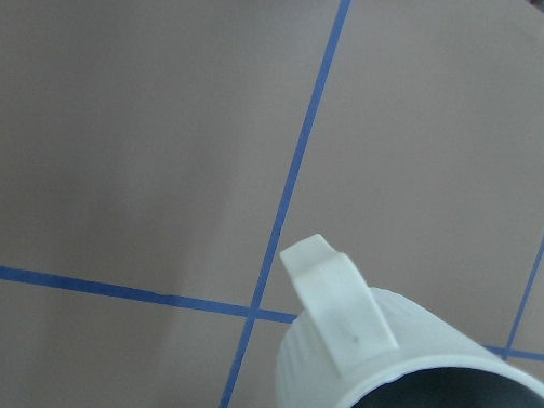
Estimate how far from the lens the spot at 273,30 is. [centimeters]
Roughly 43.7 centimeters from the viewpoint.
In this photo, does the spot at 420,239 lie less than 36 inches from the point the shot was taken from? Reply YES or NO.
YES.
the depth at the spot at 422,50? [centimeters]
Estimated at 51.4 centimeters.
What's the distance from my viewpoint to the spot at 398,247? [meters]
Approximately 0.551 meters.
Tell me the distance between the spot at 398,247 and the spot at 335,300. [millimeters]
Somewhere around 410 millimeters.
